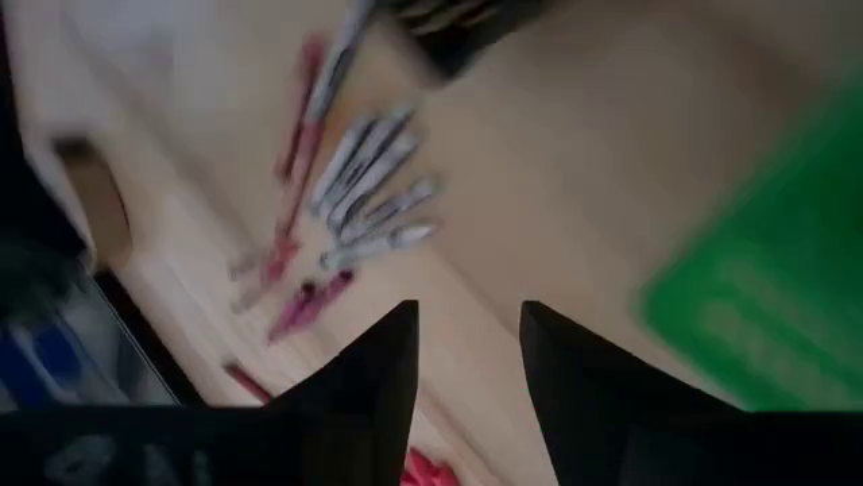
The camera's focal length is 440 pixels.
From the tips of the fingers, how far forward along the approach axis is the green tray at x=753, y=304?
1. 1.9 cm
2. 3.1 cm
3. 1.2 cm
2.
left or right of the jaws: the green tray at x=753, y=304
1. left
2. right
2.
